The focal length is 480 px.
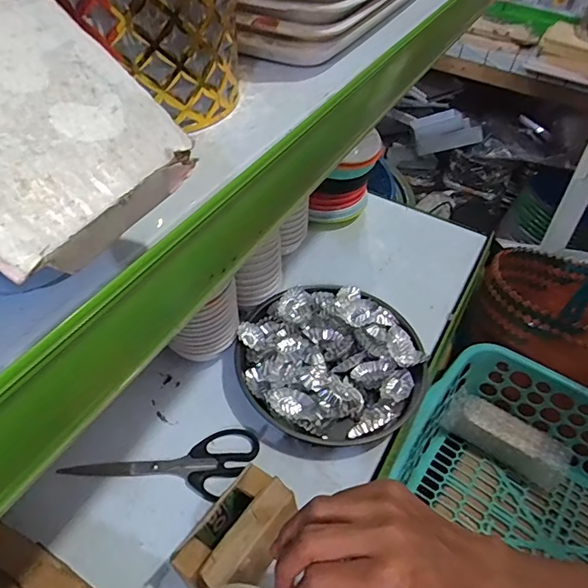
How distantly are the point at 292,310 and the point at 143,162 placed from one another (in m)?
0.458

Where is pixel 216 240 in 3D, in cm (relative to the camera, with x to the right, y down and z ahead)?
(-3.4, -2.3, 21.1)

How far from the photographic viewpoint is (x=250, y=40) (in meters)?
0.294

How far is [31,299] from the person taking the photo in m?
0.168

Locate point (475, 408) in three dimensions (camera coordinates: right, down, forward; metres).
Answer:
(0.274, 0.173, 0.728)

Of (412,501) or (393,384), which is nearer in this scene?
(412,501)

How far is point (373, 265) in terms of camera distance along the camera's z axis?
0.725 metres

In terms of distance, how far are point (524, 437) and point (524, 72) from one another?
159.4cm

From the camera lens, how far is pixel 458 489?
708 mm

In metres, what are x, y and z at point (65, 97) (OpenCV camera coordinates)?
(-0.067, -0.058, 0.142)

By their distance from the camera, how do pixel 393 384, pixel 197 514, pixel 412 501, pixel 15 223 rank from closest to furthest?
1. pixel 15 223
2. pixel 412 501
3. pixel 197 514
4. pixel 393 384

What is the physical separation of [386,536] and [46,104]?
26.5 centimetres

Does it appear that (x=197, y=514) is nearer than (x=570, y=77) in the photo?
Yes

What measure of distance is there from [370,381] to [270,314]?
145 millimetres

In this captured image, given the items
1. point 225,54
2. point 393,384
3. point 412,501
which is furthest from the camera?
point 393,384

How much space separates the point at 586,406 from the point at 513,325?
0.145 m

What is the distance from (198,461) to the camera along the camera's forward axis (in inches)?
19.50

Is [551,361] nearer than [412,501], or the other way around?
[412,501]

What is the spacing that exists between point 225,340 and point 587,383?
1.703ft

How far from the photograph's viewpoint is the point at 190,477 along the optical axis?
48.3 cm

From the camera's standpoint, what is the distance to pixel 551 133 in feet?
7.268

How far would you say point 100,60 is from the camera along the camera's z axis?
152mm

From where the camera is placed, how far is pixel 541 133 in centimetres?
228.7
